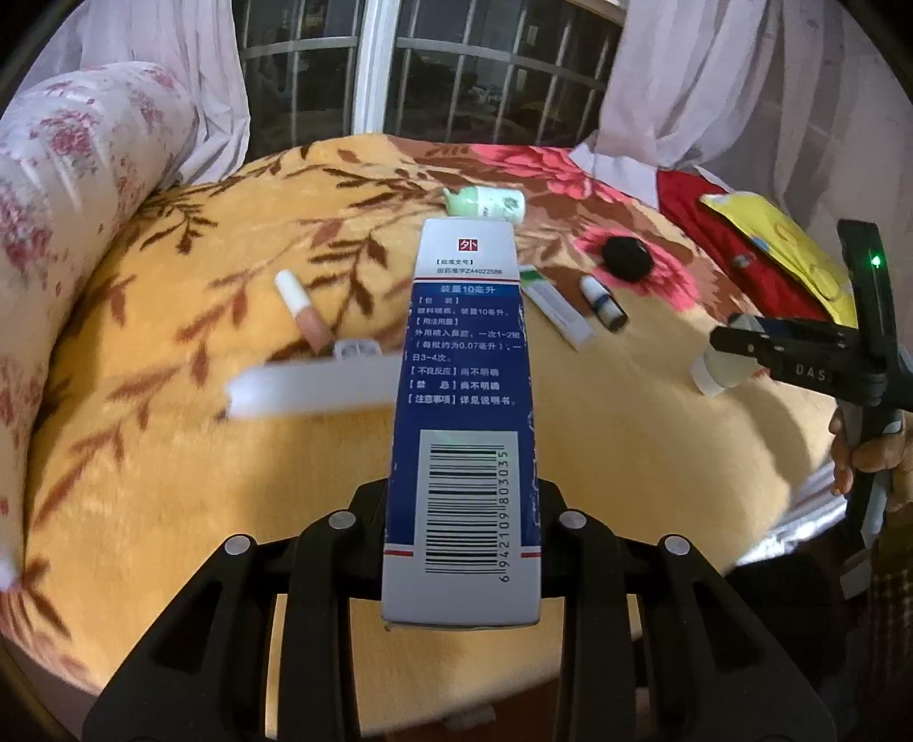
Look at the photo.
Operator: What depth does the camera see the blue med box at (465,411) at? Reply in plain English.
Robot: Its depth is about 8.0 cm.
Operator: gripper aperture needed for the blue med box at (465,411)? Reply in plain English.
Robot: Roughly 3.2 cm.
